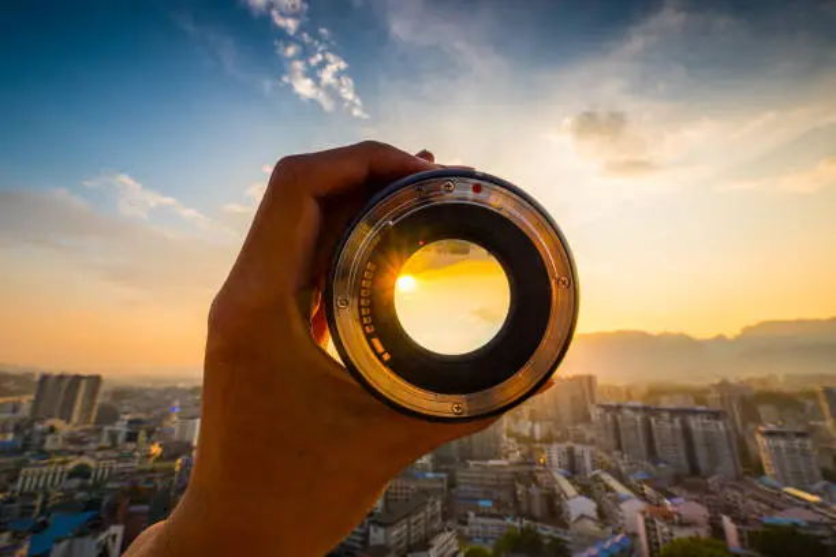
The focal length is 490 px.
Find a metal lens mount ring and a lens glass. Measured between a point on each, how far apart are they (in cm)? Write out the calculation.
Metal lens mount ring: at (481, 227), depth ~ 12.6 cm
Lens glass: at (452, 296), depth ~ 13.3 cm
Difference across the image ~ 2.0 cm
Depth difference = 13.3 - 12.6 = 0.7 cm
Total distance = sqrt(difference across the image**2 + depth difference**2) = sqrt(2.0**2 + 0.7**2) = 2.1 cm
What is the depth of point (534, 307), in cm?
12.3
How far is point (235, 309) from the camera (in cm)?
11.7
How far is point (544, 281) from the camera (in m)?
0.123
